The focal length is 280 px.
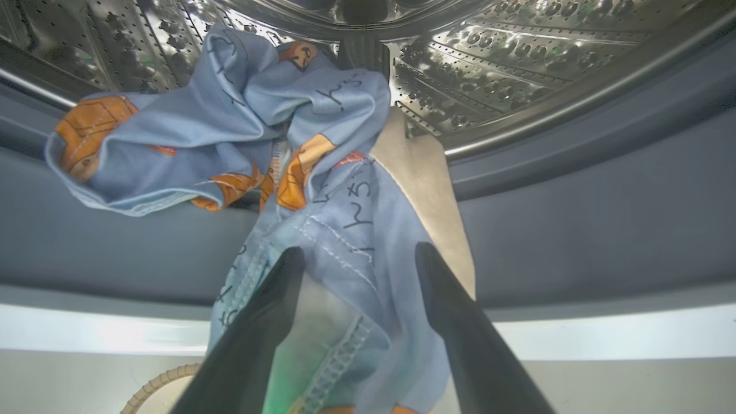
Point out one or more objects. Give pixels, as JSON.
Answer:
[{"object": "grey gasket", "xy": [575, 229]}, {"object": "drum", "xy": [517, 57]}, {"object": "clothes", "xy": [248, 115]}]

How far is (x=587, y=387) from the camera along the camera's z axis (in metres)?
0.407
